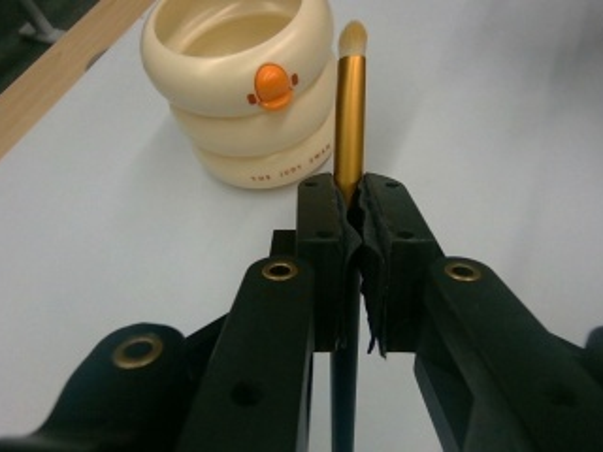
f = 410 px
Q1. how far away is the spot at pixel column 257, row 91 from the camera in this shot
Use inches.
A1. 7.6 in

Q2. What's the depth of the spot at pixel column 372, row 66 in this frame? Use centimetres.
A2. 31.5 cm

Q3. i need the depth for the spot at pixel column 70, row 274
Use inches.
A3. 10.5 in

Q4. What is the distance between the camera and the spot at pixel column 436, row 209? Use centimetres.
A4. 24.5 cm

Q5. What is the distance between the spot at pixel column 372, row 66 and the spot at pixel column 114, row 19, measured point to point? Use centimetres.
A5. 29.7 cm

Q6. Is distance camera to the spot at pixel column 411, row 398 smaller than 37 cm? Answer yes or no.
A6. Yes

